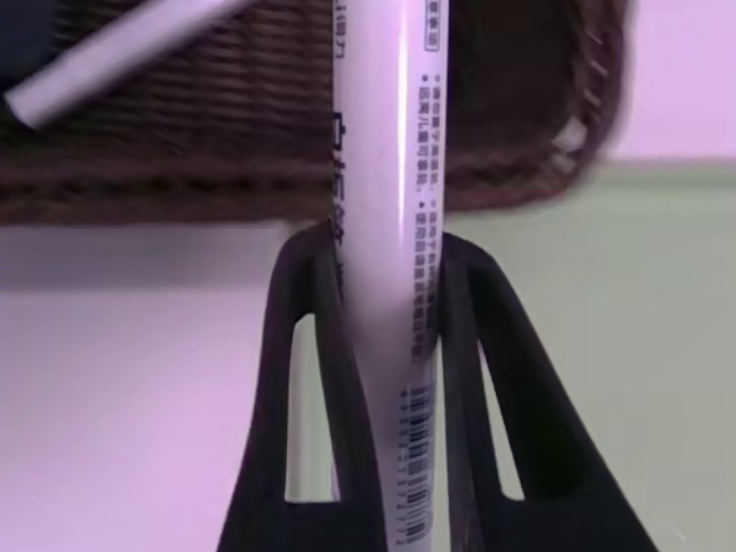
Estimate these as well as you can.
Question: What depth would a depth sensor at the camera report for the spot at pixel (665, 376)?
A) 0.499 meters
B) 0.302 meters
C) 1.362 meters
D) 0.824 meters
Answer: B)

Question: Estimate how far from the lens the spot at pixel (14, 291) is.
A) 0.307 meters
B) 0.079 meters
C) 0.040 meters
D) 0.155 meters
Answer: A)

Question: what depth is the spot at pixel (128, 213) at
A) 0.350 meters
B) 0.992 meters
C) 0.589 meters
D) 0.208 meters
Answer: D)

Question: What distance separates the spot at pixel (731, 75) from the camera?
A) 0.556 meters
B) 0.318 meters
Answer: B)

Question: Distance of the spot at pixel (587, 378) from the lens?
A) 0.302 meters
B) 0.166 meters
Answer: A)

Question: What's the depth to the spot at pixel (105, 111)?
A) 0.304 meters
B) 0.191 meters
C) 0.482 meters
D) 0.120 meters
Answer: A)

